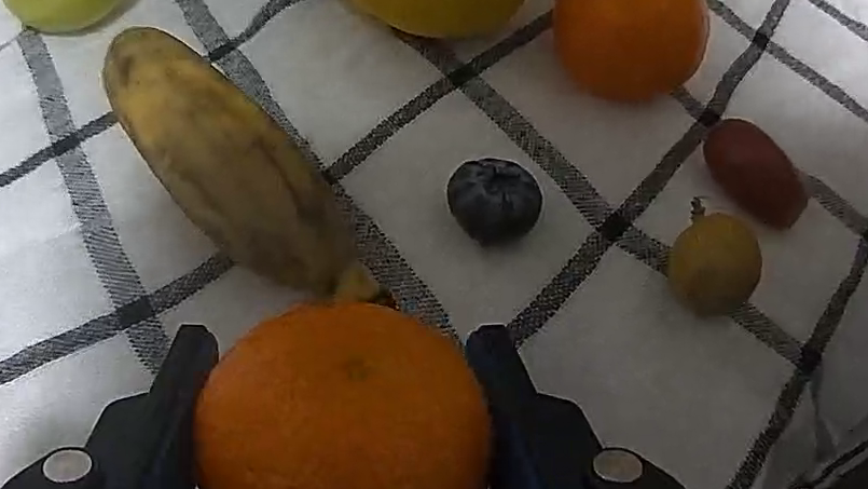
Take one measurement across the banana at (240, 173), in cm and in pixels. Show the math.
Actual size ≈ 2.8 cm
Edges: (189, 220), (286, 132)
Size in pixels = √((286 − 189)² + (220 − 132)²) = 131 px
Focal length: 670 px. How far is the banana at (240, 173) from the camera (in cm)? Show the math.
Distance from the camera = focal length × actual size / size in pixels = 670 × 2.8 / 131 = 14.3 cm
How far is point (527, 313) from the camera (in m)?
0.139
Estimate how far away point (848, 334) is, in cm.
12.8
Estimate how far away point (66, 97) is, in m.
0.188
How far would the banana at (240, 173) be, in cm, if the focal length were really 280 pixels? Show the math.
Distance from the camera = focal length × actual size / size in pixels = 280 × 2.8 / 131 = 6.0 cm
